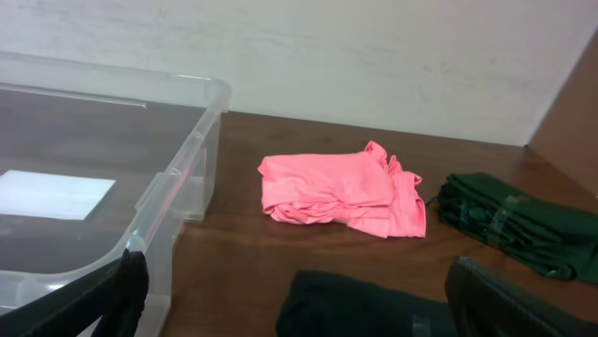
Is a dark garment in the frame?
yep
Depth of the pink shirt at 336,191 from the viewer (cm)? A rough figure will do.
36 cm
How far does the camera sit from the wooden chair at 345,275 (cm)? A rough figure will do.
I can't spot any wooden chair.
